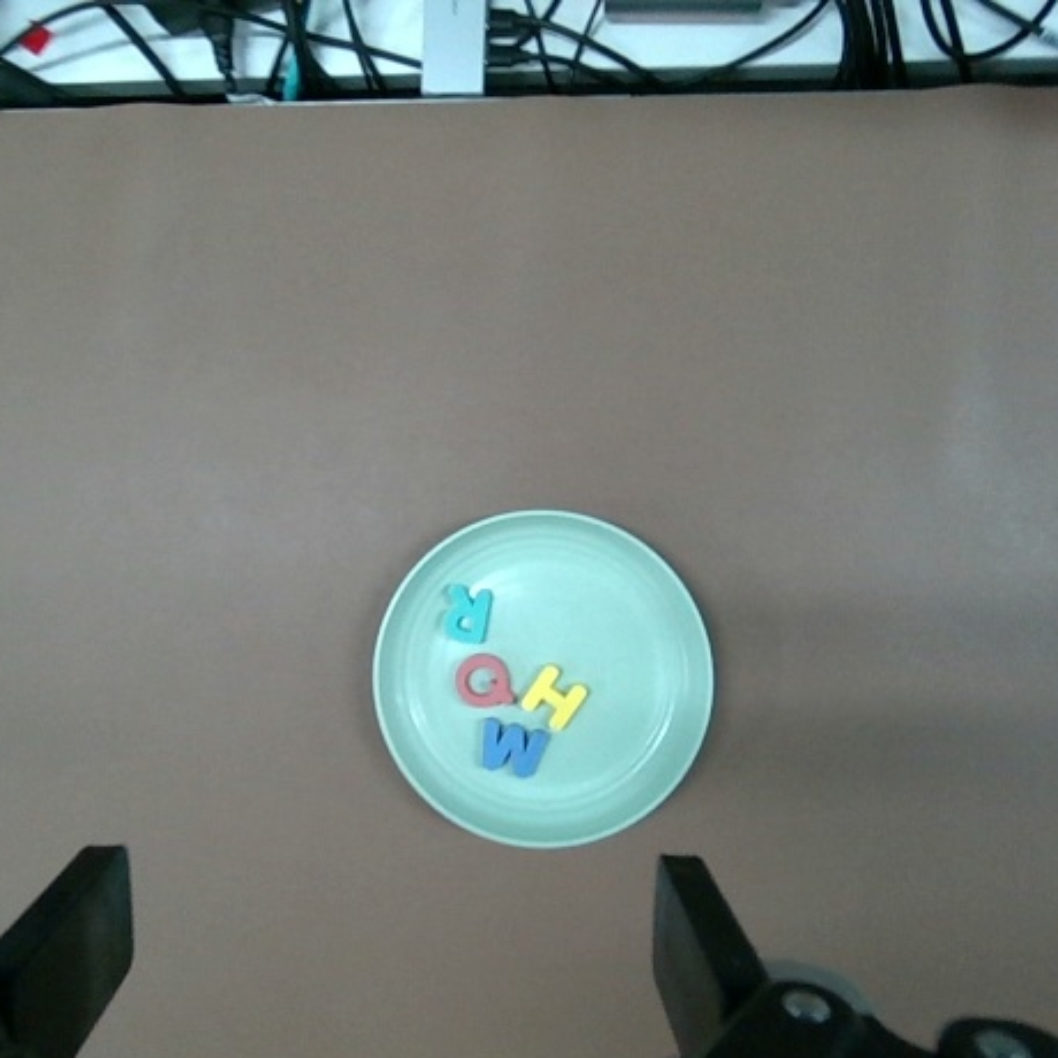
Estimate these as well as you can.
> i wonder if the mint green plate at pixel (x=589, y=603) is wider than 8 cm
yes
